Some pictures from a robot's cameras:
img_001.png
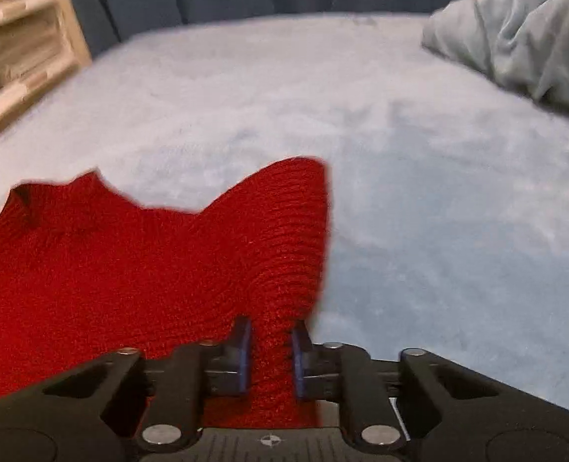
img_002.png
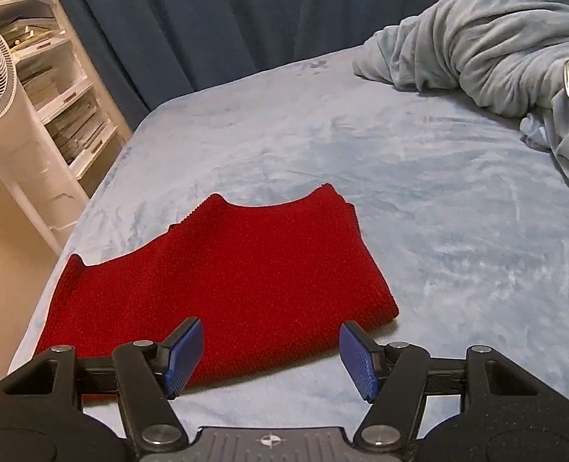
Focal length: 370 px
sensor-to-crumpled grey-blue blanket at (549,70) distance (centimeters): 45.3
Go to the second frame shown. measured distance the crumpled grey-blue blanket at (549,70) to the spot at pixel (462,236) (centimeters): 33.1
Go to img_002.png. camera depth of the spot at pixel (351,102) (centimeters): 93.7
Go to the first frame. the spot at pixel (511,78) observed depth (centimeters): 46.8
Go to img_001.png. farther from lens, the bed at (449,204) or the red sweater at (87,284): bed
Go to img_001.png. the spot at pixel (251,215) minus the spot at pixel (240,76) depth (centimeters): -37.2
